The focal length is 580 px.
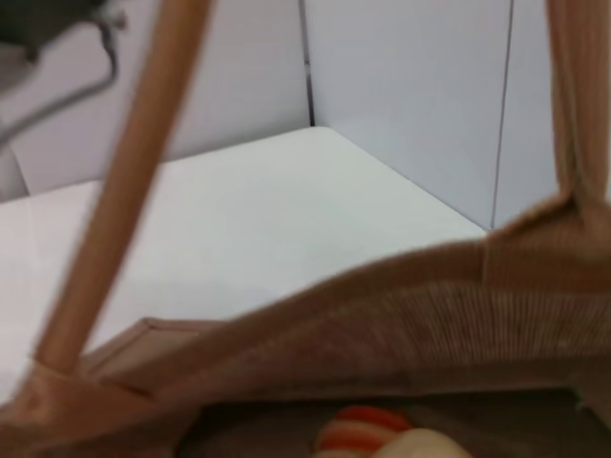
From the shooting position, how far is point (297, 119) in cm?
84.2

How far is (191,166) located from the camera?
0.74 m

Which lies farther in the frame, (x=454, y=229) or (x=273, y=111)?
(x=273, y=111)

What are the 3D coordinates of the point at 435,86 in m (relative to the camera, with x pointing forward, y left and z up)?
(0.555, -0.118, 0.138)

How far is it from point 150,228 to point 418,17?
0.34 m

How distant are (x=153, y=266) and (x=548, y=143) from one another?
0.36m

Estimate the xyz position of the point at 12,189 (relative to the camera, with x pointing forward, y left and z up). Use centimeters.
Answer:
(71.5, 36.6, 5.0)

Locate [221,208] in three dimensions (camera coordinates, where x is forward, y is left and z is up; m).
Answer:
(0.635, 0.099, 0.024)

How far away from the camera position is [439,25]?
52.4 centimetres

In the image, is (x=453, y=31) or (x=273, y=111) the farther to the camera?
(x=273, y=111)

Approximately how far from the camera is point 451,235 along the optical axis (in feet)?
1.78

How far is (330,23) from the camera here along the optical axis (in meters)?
0.72

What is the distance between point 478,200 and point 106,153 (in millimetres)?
467

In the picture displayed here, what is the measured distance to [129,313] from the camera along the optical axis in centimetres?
48.1

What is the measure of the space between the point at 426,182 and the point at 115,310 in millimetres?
338

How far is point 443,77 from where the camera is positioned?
537 millimetres

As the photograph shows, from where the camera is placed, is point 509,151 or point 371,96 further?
point 371,96

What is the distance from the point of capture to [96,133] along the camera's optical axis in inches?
28.54

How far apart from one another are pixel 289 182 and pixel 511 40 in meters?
0.31

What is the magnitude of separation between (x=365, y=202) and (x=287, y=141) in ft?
0.71

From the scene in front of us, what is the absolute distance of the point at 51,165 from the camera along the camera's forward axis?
2.353 feet
